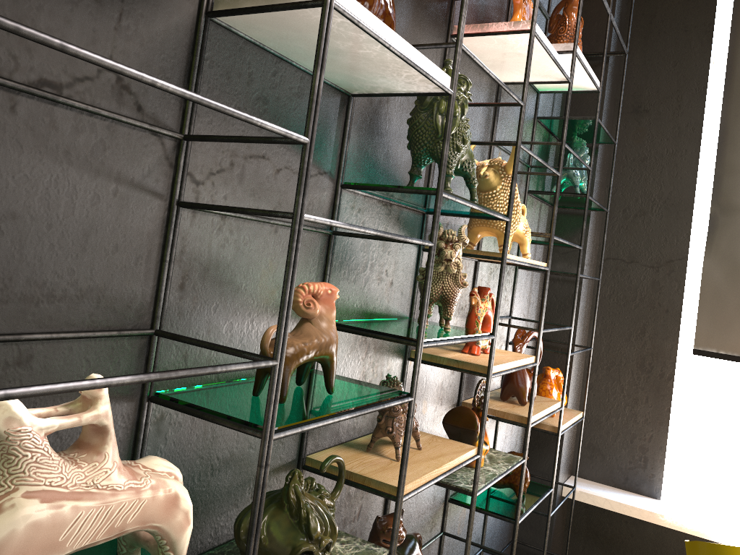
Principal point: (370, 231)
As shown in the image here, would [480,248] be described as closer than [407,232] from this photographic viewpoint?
No

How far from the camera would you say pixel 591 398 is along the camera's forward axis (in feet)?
11.1

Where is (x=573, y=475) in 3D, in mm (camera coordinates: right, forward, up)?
(1079, 3390, -1294)

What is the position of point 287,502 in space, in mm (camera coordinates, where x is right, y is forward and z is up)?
(-141, 1101, -467)

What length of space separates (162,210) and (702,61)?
10.3ft

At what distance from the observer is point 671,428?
336 centimetres

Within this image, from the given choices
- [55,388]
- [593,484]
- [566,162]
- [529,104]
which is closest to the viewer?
[55,388]

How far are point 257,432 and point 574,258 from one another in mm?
2551

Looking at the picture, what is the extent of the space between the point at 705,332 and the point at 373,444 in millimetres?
2259

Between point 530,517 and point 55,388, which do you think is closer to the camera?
point 55,388

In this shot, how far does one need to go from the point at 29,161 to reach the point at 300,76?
0.64 m

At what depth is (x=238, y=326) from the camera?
1.28m

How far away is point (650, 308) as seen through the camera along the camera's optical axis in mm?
3291

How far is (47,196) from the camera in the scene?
35.6 inches

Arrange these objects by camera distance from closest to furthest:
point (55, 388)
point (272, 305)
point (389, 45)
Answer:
1. point (55, 388)
2. point (389, 45)
3. point (272, 305)

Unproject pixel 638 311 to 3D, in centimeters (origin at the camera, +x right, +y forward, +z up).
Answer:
(139, 332, -41)

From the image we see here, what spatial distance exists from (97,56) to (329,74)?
2.58 ft

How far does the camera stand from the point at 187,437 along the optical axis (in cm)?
119

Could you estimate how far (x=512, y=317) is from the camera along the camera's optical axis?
2.80m

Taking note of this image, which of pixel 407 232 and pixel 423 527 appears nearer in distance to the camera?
pixel 407 232

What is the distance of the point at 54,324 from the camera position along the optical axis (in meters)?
0.93

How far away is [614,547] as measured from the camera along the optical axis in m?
3.26

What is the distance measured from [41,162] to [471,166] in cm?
109
